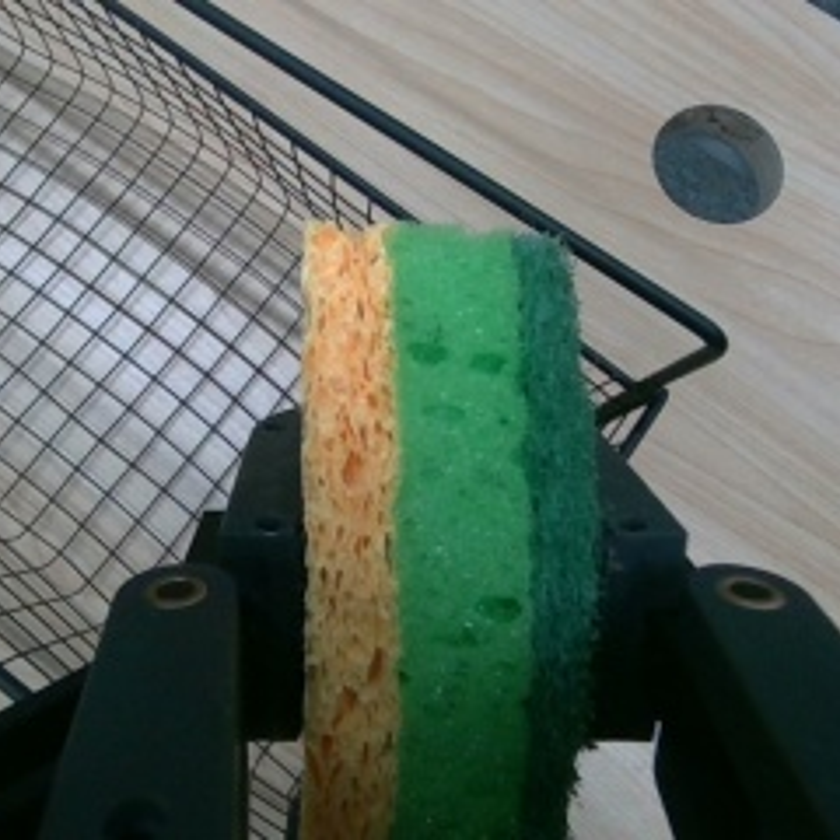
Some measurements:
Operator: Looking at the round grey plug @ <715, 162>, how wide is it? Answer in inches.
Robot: 2.0 inches
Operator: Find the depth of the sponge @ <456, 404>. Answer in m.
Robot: 0.073 meters
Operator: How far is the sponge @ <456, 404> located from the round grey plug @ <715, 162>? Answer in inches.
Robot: 11.0 inches
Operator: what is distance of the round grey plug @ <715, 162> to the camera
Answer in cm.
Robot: 29.9 centimeters
